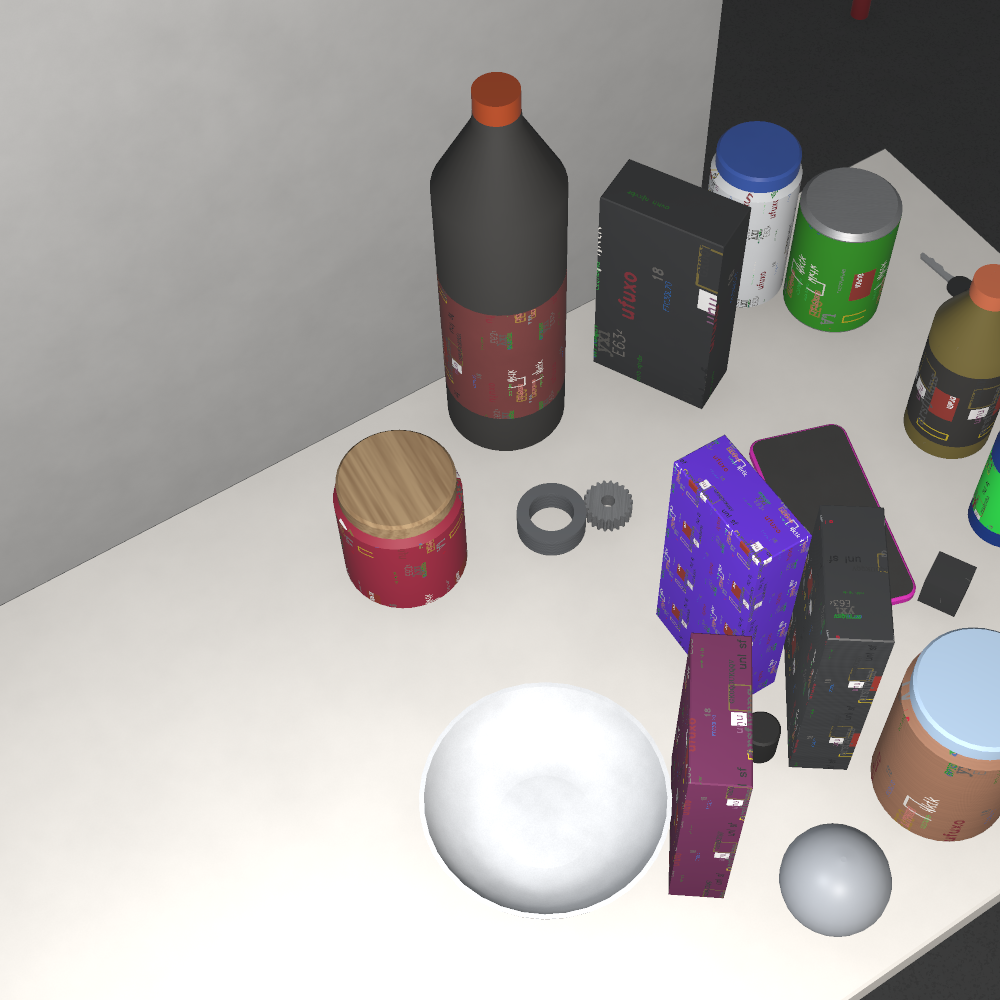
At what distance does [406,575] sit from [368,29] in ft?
1.509

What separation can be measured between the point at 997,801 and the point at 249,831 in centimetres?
46.5

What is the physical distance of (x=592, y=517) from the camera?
3.791 ft

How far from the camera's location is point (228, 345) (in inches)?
57.31

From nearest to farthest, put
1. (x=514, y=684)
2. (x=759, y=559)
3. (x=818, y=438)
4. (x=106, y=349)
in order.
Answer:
(x=759, y=559) < (x=514, y=684) < (x=818, y=438) < (x=106, y=349)

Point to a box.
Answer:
(711, 764)

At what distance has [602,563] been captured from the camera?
1.149 m

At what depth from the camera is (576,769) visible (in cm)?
105.8

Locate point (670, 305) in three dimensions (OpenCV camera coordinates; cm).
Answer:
(12.0, -13.7, 114.6)

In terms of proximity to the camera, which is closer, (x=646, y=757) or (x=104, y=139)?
(x=646, y=757)

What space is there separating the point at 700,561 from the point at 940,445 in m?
0.272

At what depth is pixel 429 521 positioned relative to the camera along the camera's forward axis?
3.453ft

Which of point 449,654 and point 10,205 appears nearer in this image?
point 449,654

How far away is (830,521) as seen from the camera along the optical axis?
37.70 inches

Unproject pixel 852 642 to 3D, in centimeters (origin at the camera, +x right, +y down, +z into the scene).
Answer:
(19.8, 8.0, 91.6)

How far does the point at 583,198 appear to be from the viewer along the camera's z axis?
5.230 ft

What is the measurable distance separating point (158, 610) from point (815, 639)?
1.504 ft

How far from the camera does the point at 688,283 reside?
1118 millimetres

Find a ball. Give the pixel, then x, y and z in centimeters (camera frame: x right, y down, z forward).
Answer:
(835,880), at (19.6, 22.2, 95.2)
